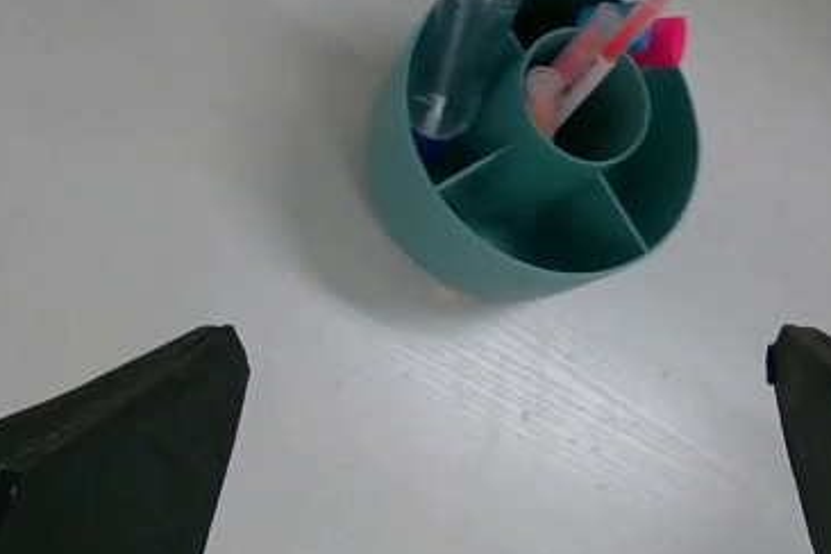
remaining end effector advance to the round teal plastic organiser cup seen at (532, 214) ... 208 millimetres
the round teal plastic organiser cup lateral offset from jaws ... 2 millimetres right
